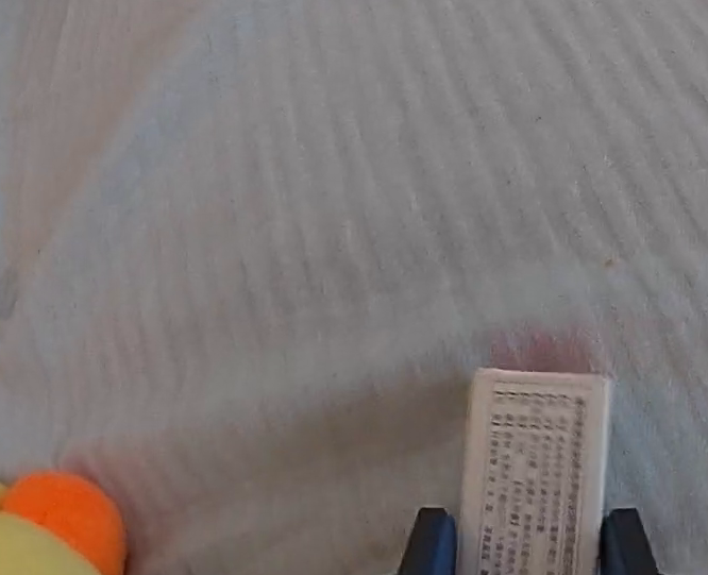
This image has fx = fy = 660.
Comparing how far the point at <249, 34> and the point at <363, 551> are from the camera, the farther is the point at <249, 34>.
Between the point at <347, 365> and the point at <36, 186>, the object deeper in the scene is the point at <36, 186>.
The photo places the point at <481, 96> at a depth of 15.1 centimeters.
